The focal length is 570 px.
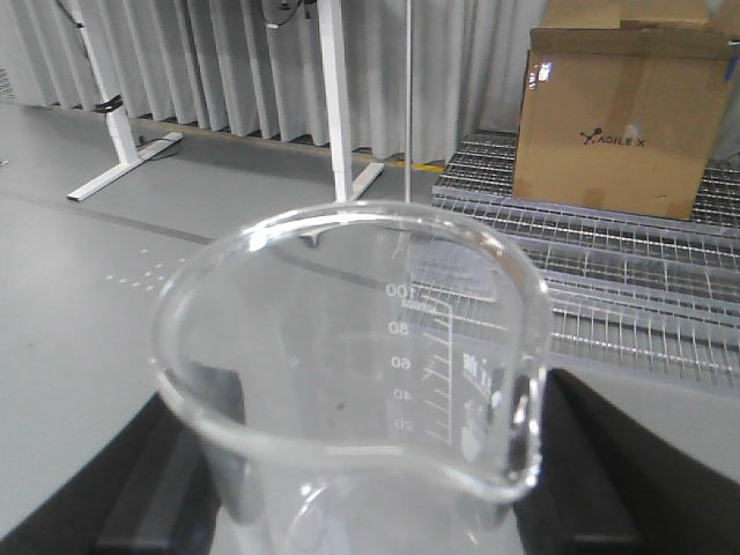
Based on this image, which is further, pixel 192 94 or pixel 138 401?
pixel 192 94

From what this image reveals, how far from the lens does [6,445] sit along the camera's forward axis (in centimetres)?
131.8

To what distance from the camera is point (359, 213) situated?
0.15 metres

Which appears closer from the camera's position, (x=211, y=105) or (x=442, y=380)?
(x=442, y=380)

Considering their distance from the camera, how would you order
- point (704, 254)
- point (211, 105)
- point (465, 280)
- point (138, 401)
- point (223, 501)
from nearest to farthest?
point (223, 501) < point (465, 280) < point (138, 401) < point (704, 254) < point (211, 105)

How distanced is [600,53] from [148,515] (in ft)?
5.17

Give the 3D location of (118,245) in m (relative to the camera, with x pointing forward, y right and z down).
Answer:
(2.002, -0.872, -0.042)

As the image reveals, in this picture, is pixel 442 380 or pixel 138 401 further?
pixel 138 401

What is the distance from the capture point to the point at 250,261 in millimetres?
132

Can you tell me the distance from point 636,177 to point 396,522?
1.67m

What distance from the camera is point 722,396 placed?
136.4 cm

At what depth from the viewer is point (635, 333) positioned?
152.0 cm

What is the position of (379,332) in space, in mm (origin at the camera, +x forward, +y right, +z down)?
(149, 3, 20)

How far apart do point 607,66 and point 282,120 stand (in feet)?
4.84

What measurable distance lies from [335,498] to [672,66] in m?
1.58

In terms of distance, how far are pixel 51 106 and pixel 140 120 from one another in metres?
0.66

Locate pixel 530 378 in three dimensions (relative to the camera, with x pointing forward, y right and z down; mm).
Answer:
(114, 32, 24)

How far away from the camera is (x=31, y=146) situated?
9.009 ft

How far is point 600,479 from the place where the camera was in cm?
9.2

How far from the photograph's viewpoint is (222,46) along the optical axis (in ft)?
8.04

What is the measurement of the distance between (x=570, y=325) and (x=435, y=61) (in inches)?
44.38

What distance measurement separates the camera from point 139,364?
4.967 feet

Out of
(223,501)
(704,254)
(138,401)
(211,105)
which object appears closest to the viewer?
(223,501)
